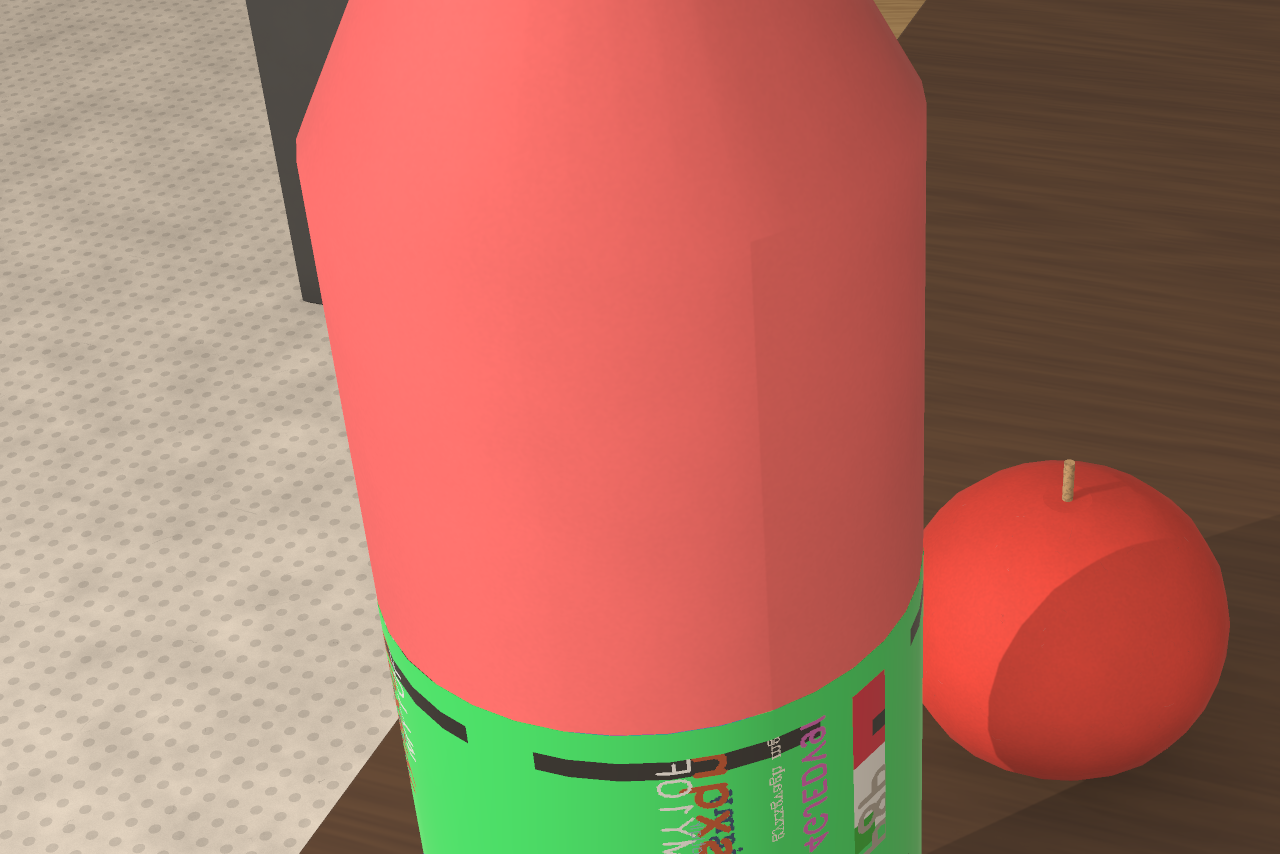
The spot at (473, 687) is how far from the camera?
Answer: 29.8 cm
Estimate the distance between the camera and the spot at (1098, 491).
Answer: 47.2 cm
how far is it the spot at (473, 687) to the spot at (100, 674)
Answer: 133.7 cm
